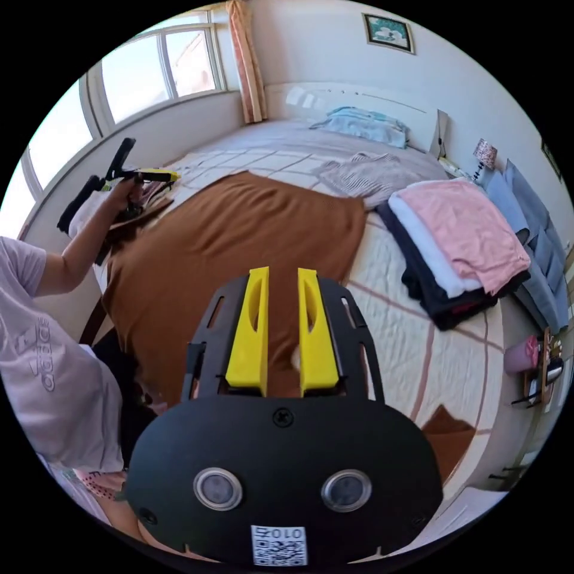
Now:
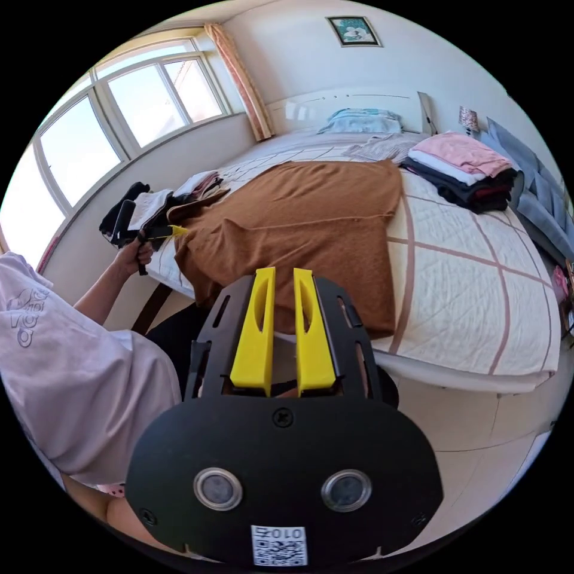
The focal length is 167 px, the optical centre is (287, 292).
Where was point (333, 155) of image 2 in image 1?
[300, 171]
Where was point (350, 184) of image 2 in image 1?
[279, 245]
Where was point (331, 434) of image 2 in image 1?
on the gripper
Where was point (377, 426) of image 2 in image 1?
on the gripper
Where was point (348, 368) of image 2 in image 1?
on the gripper
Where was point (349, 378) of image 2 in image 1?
on the gripper
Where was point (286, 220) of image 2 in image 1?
[182, 302]
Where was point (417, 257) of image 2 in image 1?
hidden
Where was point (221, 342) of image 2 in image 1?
on the gripper
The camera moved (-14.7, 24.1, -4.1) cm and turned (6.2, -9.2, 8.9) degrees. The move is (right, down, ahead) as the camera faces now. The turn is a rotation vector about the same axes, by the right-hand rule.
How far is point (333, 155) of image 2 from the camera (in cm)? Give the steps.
Match in image 1: (300, 171)
Lens distortion: too large to triangulate
Depth by eye ≈ 62.8 cm
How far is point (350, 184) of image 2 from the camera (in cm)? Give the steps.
Match in image 1: (279, 245)
Lens distortion: too large to triangulate
Depth by eye ≈ 39.4 cm
